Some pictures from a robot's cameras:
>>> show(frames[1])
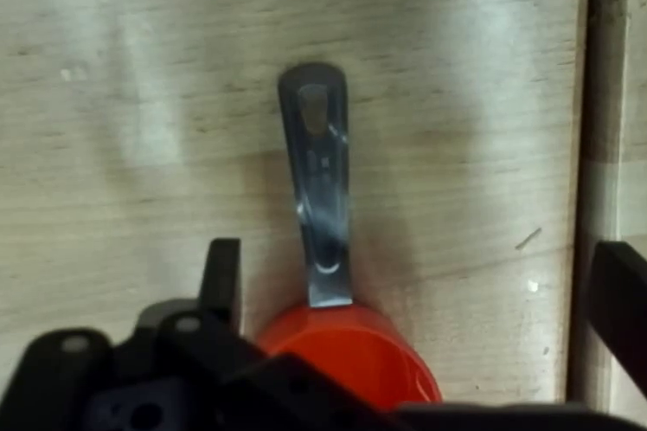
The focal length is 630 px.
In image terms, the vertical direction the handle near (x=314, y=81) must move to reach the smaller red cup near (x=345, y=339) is down.
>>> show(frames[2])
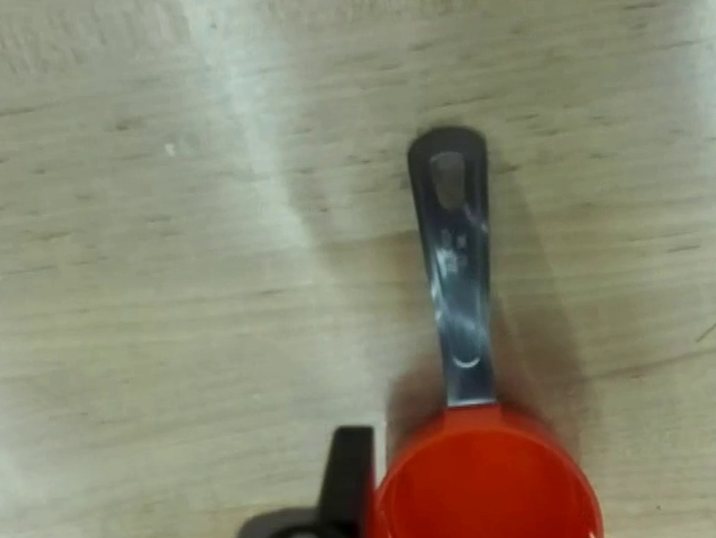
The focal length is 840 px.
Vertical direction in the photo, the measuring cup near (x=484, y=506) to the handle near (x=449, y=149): up.
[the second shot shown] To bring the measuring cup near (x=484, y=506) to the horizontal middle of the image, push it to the left.
